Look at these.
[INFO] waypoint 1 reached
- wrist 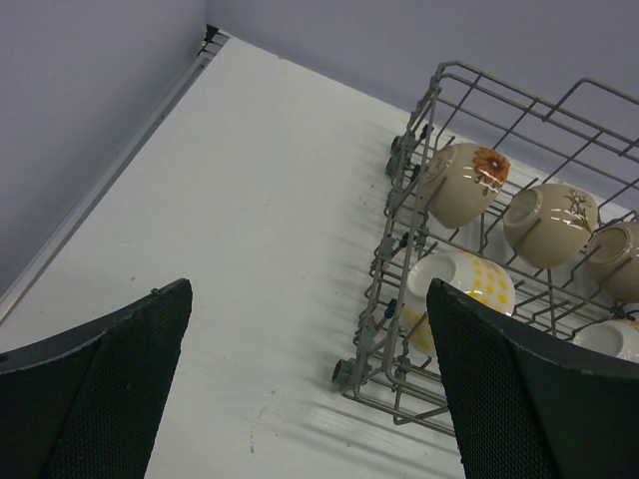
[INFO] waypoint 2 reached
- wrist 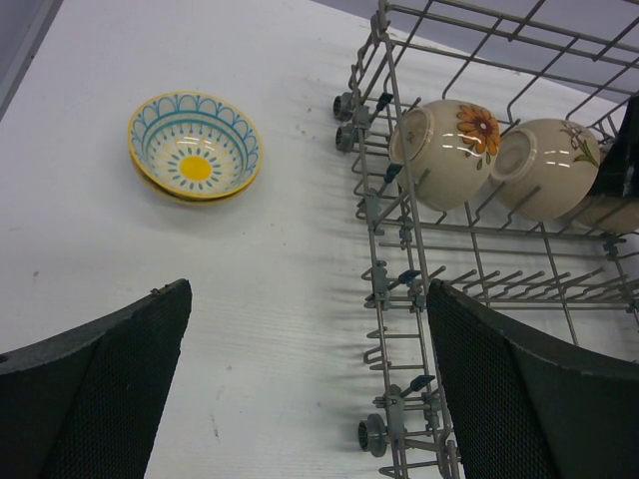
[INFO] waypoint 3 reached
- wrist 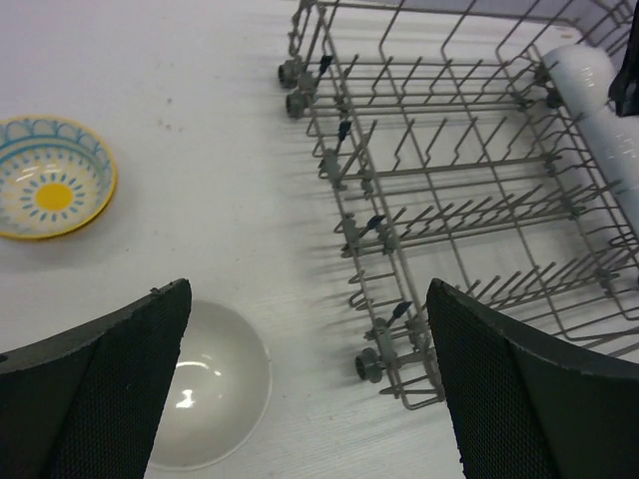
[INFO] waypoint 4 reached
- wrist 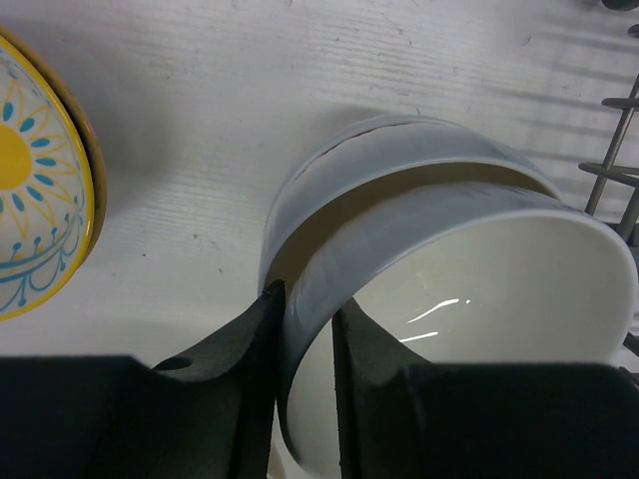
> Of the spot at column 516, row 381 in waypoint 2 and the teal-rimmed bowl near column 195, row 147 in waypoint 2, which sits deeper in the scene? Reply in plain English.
Checking the spot at column 516, row 381 in waypoint 2 against the teal-rimmed bowl near column 195, row 147 in waypoint 2, the farther from the camera turns out to be the teal-rimmed bowl near column 195, row 147 in waypoint 2.
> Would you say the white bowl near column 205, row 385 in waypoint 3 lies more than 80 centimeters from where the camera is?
No.
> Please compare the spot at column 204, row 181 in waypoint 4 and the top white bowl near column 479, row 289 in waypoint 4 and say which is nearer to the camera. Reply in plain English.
For the spot at column 204, row 181 in waypoint 4 versus the top white bowl near column 479, row 289 in waypoint 4, closer to the camera is the top white bowl near column 479, row 289 in waypoint 4.
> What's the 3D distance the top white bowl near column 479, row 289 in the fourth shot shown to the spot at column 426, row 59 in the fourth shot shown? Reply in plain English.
The distance separating the top white bowl near column 479, row 289 in the fourth shot shown and the spot at column 426, row 59 in the fourth shot shown is roughly 11.6 centimeters.
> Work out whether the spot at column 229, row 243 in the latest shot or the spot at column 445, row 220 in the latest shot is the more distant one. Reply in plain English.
Checking the spot at column 229, row 243 in the latest shot against the spot at column 445, row 220 in the latest shot, the farther from the camera turns out to be the spot at column 229, row 243 in the latest shot.
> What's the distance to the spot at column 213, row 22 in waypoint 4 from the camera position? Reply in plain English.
The spot at column 213, row 22 in waypoint 4 appears at a camera distance of 18.0 centimeters.
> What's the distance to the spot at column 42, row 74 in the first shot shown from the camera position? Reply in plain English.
The camera sees the spot at column 42, row 74 in the first shot shown at a depth of 36.8 centimeters.
